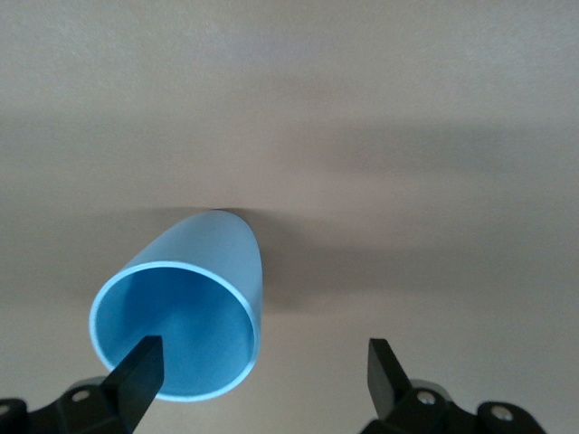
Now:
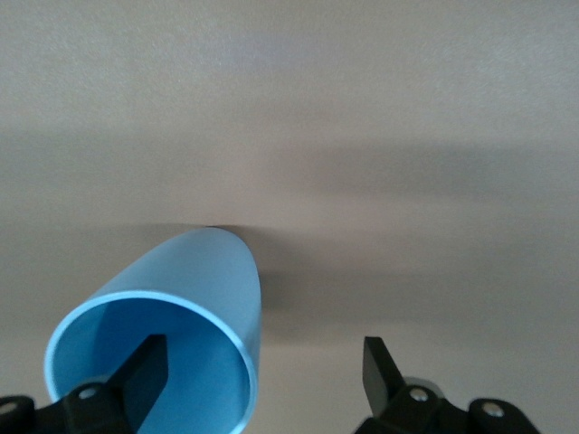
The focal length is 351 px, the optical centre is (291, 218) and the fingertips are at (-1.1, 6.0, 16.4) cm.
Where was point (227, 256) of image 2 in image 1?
[233, 235]
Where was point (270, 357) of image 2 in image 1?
[270, 323]
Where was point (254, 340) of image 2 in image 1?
[257, 303]
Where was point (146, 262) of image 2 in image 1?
[164, 239]
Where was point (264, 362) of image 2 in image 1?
[265, 326]
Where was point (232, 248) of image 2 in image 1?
[236, 228]
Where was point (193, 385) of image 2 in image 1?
[206, 343]
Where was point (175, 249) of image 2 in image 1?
[189, 228]
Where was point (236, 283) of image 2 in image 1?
[242, 257]
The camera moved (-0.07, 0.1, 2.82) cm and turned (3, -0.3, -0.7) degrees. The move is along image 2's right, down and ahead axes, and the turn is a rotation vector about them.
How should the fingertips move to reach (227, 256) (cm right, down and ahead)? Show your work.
In image 1: (233, 235)
Lens distortion: small
Corrected for the turn = (233, 235) rotated by (-3, 0.3, 0.7) degrees = (234, 253)
Parallax in x = 234 - 227 = 7 px, too small to triangulate
Estimated depth ≈ 17.6 cm
Right of the camera = (x - centre x) * depth / focal length = (227 - 291) * 17.6 / 351 = -3.2 cm
Down from the camera = (y - centre y) * depth / focal length = (256 - 218) * 17.6 / 351 = 1.9 cm
From the fingertips = (right, down, depth) - fingertips = (-3.2, 1.9, 17.6) - (-1.1, 6.0, 16.4) = (-2.1, -4.1, 1.2) cm
Between the fingers? no
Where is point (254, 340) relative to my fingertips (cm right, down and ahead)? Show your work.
In image 1: (257, 303)
Lens distortion: small
Corrected for the turn = (257, 303) rotated by (-3, 0.3, 0.7) degrees = (257, 322)
Parallax in y = 322 - 340 = -18 px
Pixels from centre = 322 - 218 = 104 px
Depth = (focal length * move down - pixels from centre * move ahead) / parallax = (351 * 0.1 - 104 * 2.82) / (-18) = (35.1 - 293.28) / (-18) = -258.18 / (-18) = 14.3 cm
Right of the camera = (x - centre x) * depth / focal length = (254 - 291) * 14.3 / 351 = -1.5 cm
Down from the camera = (y - centre y) * depth / focal length = (340 - 218) * 14.3 / 351 = 5.0 cm
From the fingertips = (right, down, depth) - fingertips = (-1.5, 5.0, 14.3) - (-1.1, 6.0, 16.4) = (-0.4, -1.0, -2.1) cm
Between the fingers? maybe
